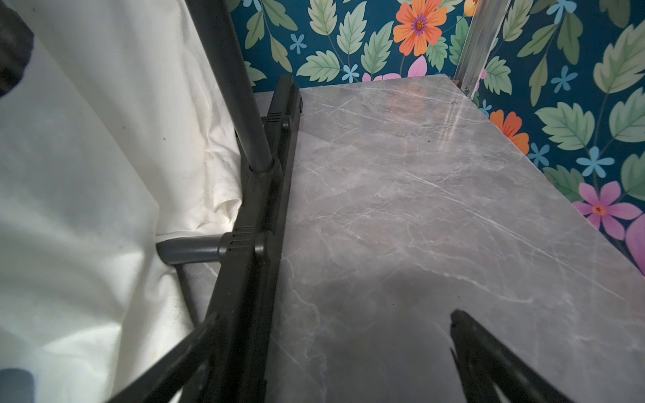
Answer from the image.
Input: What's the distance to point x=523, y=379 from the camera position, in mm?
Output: 60 mm
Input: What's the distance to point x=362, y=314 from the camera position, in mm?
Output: 167 mm
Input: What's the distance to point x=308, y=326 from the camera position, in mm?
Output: 163 mm
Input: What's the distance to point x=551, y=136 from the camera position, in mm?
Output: 295 mm
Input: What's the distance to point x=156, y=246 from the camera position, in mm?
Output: 171 mm
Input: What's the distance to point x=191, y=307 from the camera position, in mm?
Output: 175 mm
